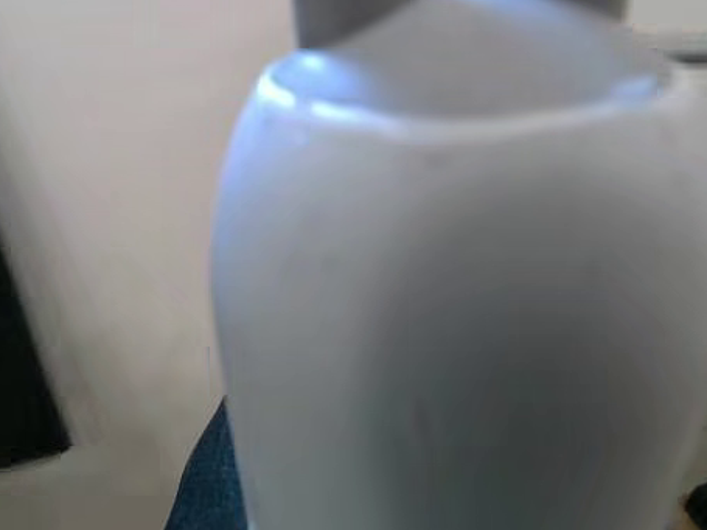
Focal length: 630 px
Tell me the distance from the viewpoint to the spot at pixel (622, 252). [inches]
5.3 inches

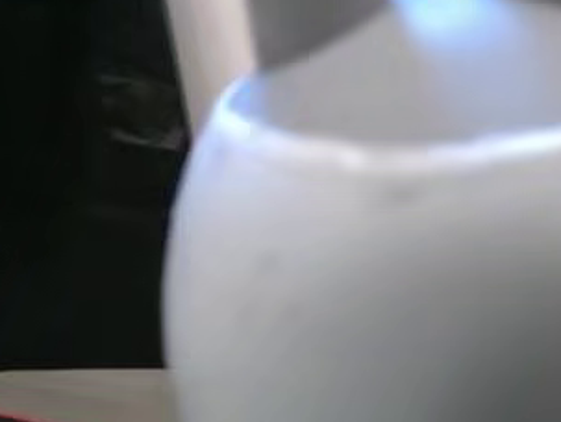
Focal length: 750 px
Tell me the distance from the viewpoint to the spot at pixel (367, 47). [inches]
4.6 inches

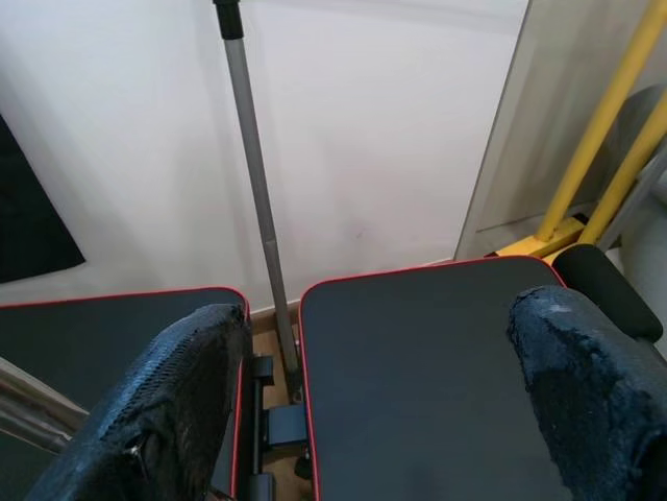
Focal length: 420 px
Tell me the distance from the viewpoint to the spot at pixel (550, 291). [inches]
3.6 inches

